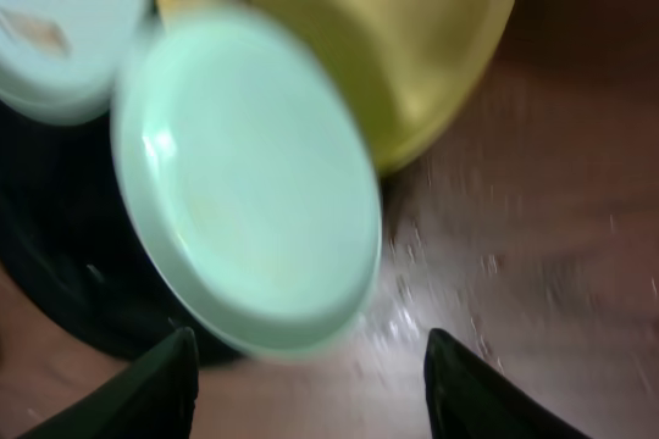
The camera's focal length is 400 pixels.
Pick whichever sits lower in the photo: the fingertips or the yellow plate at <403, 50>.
The fingertips.
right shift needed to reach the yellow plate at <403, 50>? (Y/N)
Y.
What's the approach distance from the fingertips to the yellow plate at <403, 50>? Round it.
About 14 centimeters.
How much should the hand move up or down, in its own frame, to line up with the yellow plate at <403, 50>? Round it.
Up by 7 centimeters.
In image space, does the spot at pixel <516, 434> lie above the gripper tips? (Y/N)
N.
